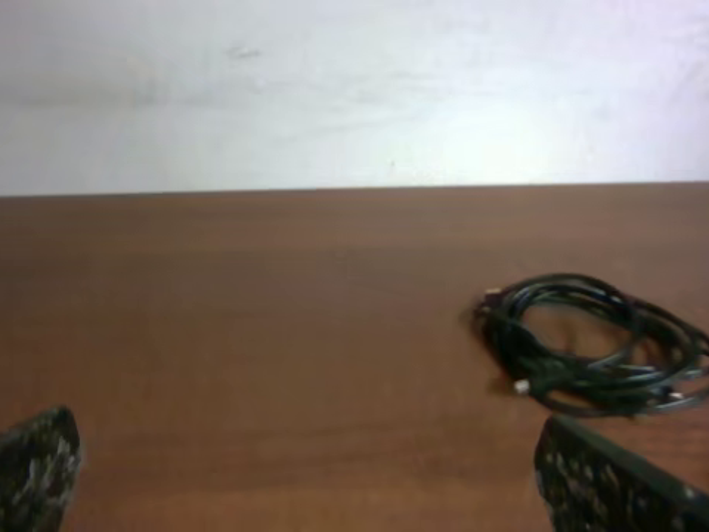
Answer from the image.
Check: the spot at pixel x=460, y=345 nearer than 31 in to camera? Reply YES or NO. YES
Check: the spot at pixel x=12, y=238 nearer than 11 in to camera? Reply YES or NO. NO
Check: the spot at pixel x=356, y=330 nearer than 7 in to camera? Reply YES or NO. NO
